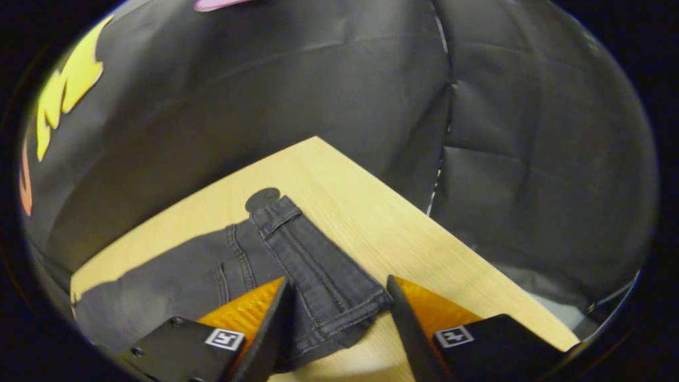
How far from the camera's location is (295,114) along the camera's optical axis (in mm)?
388

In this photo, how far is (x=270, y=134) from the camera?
1.258 feet

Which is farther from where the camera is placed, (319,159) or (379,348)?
(319,159)

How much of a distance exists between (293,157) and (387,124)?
0.249m

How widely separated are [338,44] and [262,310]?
475 millimetres

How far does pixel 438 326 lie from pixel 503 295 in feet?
0.282

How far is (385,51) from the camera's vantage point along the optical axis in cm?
37.0

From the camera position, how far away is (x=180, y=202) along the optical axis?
330 mm

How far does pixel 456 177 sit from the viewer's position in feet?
2.108

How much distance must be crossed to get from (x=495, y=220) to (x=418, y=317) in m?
0.747

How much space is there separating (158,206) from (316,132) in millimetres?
373

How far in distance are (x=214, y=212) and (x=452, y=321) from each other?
12.16 inches

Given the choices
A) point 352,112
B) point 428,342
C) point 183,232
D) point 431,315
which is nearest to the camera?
point 428,342

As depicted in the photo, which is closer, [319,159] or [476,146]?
[319,159]

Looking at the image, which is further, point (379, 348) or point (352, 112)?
point (352, 112)

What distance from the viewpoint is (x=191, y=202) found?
315 millimetres

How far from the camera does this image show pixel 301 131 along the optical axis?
413mm

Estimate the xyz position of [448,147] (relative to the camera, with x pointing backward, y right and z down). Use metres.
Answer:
(-0.607, 0.348, -0.157)

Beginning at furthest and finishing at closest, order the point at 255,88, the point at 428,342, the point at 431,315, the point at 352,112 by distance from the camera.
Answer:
the point at 352,112, the point at 255,88, the point at 431,315, the point at 428,342

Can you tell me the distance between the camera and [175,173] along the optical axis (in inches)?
12.21

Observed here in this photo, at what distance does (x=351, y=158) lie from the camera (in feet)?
1.606

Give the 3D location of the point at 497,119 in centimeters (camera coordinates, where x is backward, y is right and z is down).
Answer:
(-44.2, 43.8, -22.6)

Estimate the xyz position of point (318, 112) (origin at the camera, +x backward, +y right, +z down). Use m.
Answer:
(-0.407, -0.042, -0.180)
